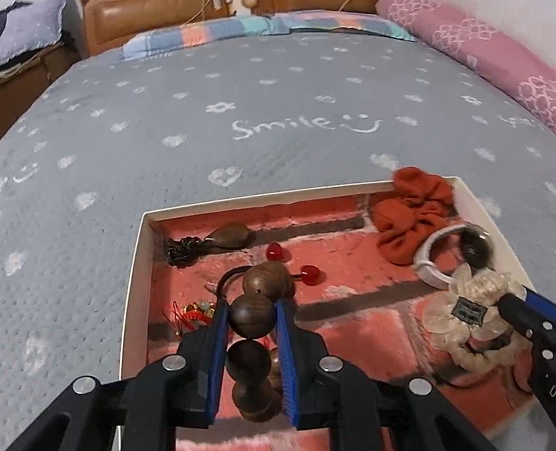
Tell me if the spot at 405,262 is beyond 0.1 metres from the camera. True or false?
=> true
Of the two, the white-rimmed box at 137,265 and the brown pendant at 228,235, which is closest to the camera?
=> the white-rimmed box
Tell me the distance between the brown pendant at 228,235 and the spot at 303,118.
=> 0.268 metres
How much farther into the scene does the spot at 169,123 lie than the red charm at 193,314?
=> 0.258 metres
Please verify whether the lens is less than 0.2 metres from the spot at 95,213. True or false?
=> false
